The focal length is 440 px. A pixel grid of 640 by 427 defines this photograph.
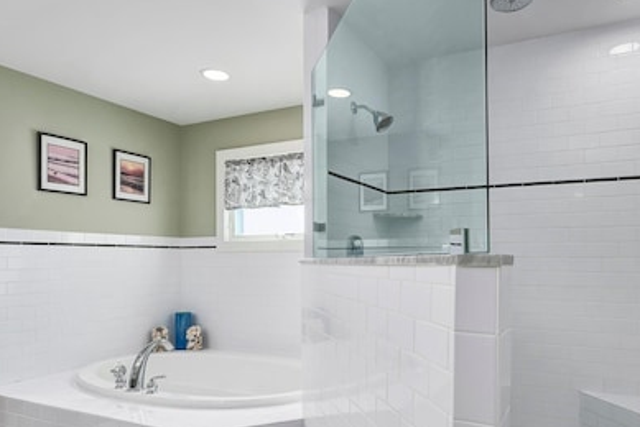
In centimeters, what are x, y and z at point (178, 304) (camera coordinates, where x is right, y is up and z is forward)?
(-114, -79, 389)

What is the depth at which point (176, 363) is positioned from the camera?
346 cm

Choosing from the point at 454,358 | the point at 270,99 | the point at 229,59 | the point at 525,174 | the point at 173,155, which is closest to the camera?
the point at 454,358

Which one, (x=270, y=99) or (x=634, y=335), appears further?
(x=270, y=99)

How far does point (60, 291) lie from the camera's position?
10.4 feet

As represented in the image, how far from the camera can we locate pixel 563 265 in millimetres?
2203

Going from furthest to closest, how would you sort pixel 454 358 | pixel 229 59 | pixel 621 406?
pixel 229 59 → pixel 621 406 → pixel 454 358

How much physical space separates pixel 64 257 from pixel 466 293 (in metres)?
3.18

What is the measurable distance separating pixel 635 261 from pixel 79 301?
3.44 metres

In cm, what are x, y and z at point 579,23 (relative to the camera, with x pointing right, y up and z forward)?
(136, 98, 224)

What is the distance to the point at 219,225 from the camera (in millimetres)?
3762

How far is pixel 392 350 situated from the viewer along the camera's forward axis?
94cm

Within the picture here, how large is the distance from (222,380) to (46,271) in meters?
1.34

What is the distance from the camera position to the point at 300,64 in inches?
113

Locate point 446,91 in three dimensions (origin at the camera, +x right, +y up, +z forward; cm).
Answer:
(33, 31, 114)

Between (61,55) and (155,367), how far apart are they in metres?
2.11

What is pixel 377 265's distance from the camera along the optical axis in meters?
1.06

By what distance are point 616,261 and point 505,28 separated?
1.36 metres

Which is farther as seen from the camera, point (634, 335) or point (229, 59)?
point (229, 59)

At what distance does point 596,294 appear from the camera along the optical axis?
2098 millimetres

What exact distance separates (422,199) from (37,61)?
2.76 meters

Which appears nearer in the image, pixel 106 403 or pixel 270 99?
pixel 106 403

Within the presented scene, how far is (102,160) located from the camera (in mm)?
3541
